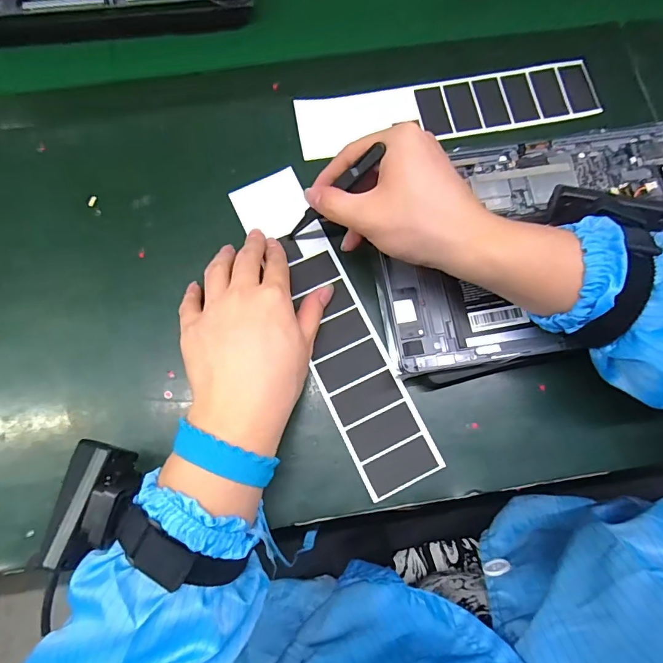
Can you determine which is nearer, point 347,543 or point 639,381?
point 639,381

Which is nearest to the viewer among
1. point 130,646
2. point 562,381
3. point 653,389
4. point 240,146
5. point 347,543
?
point 130,646

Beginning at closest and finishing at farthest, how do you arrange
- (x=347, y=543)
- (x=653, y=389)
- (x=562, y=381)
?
(x=653, y=389)
(x=562, y=381)
(x=347, y=543)

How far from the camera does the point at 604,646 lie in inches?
7.51

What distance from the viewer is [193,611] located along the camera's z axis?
0.235 meters

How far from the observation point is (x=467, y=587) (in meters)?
0.311

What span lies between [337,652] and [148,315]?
0.277m

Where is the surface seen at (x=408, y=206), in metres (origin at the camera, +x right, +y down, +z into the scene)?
(0.046, -0.074, 0.255)

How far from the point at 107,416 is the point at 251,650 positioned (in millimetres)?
270

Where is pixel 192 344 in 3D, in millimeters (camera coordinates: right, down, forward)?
(-89, 8, 275)

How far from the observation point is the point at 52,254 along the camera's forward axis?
0.344 metres

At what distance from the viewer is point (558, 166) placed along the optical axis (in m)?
0.336

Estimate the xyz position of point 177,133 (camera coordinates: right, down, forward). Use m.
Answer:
(-0.136, -0.174, 0.377)

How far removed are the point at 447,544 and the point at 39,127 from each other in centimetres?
52.3

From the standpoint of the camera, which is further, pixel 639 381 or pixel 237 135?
pixel 237 135

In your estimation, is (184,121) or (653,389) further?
(184,121)

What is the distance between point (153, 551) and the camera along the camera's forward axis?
0.236m

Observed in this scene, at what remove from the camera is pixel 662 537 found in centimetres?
23.4

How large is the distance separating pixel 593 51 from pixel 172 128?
39.0cm

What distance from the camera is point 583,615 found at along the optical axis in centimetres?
20.9

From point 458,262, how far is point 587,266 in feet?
0.232

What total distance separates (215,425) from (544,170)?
1.015ft

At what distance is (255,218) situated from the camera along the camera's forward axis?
13.93 inches
